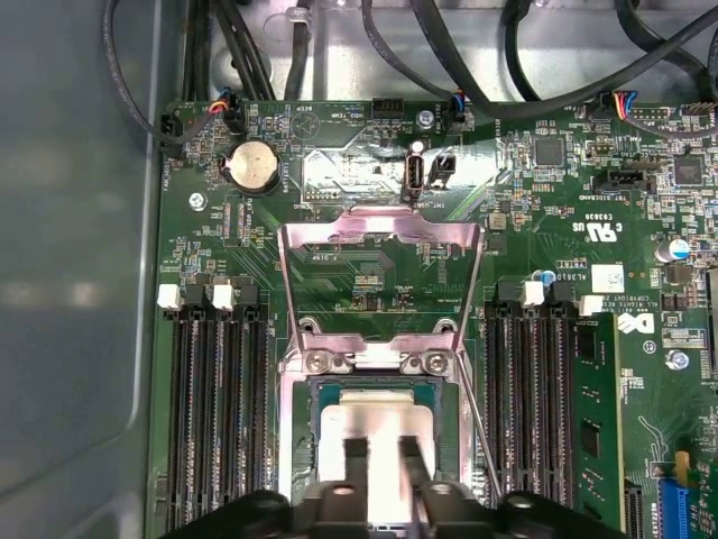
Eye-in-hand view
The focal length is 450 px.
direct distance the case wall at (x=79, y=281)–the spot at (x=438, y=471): 14.2 centimeters
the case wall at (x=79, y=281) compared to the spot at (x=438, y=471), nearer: The case wall at (x=79, y=281)
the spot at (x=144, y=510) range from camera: 17.5 centimeters
